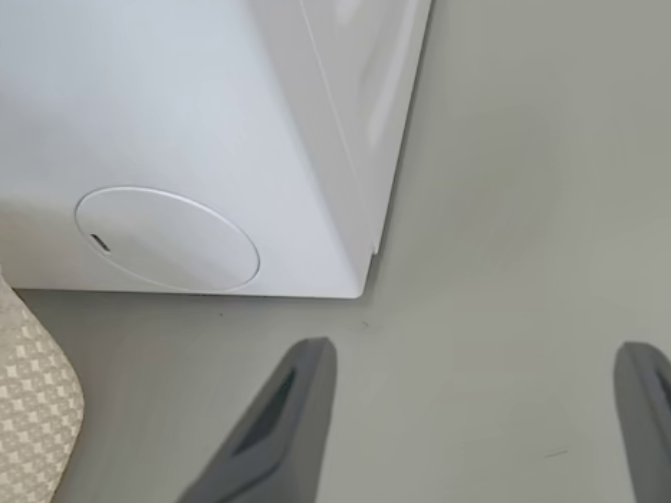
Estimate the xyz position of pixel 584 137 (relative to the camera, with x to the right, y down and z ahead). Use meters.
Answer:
(0.179, -0.082, 0.487)

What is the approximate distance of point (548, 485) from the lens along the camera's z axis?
34.8 centimetres

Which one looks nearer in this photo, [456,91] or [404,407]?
[404,407]

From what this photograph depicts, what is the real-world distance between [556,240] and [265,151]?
0.20 meters

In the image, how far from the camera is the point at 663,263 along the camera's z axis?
1.332 feet

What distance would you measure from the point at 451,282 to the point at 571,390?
10.3cm

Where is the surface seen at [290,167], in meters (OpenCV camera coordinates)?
(-0.020, -0.039, 0.340)

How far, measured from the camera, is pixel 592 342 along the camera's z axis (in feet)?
1.27

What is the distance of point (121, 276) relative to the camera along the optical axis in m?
0.46

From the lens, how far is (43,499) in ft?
1.33

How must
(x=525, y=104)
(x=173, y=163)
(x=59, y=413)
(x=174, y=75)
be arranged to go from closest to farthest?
(x=174, y=75), (x=173, y=163), (x=59, y=413), (x=525, y=104)

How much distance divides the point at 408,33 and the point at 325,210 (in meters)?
0.20

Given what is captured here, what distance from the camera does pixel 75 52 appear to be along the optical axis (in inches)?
12.18

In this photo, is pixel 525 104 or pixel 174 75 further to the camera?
pixel 525 104

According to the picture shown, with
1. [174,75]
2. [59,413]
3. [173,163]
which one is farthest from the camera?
[59,413]

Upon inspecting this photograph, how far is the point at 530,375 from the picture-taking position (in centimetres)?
38.6

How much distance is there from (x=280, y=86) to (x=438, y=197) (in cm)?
20.6

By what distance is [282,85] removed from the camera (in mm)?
302

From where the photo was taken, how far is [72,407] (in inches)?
16.88

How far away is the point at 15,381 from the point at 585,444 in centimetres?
29.2

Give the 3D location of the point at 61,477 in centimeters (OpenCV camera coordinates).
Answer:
(-15.4, 12.9, 42.8)

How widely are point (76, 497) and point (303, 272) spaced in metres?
0.18

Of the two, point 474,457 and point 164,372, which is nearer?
point 474,457
